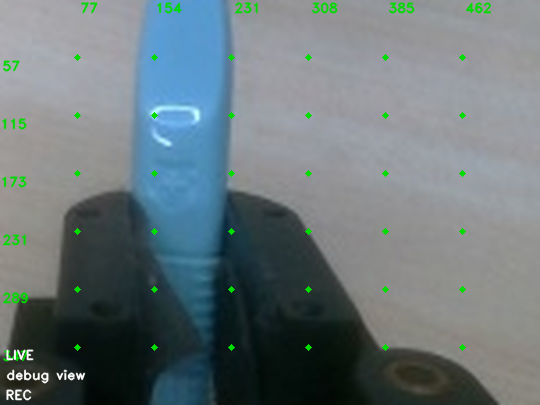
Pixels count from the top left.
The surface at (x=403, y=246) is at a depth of 162 mm.
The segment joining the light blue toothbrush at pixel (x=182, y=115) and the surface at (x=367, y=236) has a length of 75 mm.
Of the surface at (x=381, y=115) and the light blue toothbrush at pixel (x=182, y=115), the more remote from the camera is the surface at (x=381, y=115).
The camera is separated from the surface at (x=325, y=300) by 81 mm.
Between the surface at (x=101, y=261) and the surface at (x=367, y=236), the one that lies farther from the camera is the surface at (x=367, y=236).
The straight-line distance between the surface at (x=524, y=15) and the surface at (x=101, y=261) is 117 mm.
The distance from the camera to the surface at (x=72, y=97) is 159 mm.
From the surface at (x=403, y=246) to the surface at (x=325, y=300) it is 83 mm.
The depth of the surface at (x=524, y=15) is 169 mm.
